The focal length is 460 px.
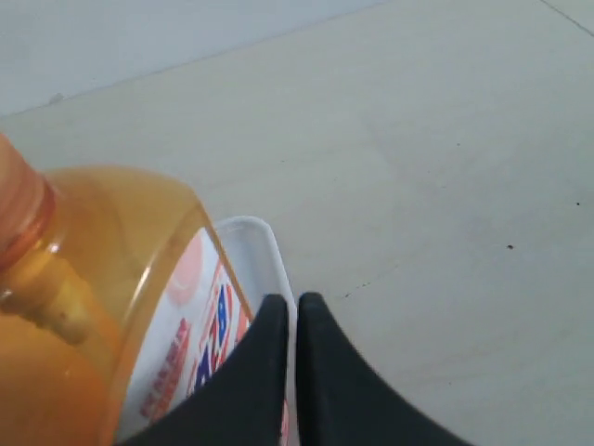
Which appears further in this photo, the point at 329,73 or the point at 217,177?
the point at 329,73

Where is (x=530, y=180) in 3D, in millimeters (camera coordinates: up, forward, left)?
(19, 367, -187)

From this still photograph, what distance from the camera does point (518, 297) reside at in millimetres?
304

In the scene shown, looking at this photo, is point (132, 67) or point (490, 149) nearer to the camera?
point (490, 149)

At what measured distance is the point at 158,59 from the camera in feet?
1.912

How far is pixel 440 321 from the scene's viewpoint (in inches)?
11.94

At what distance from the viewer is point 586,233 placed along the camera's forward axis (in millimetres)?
326

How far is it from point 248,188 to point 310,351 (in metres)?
0.342

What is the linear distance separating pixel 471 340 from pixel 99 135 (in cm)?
44.4

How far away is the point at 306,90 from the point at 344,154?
12.1 cm

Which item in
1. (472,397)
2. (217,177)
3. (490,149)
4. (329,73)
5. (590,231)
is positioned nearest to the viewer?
(472,397)

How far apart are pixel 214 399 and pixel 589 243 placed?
0.331 meters

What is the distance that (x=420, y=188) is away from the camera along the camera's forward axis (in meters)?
0.384

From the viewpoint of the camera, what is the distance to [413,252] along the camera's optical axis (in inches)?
13.51

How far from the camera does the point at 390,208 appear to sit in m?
0.376

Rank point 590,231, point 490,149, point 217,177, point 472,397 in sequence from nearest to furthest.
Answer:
point 472,397, point 590,231, point 490,149, point 217,177

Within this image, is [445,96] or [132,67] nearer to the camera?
[445,96]

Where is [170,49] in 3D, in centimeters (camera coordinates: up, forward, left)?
(19.5, 57.8, 15.7)

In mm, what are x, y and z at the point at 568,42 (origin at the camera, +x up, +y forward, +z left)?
(168, 478, -282)

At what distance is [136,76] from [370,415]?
0.602 metres

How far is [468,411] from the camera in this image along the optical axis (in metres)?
0.264

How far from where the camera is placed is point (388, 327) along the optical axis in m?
0.307
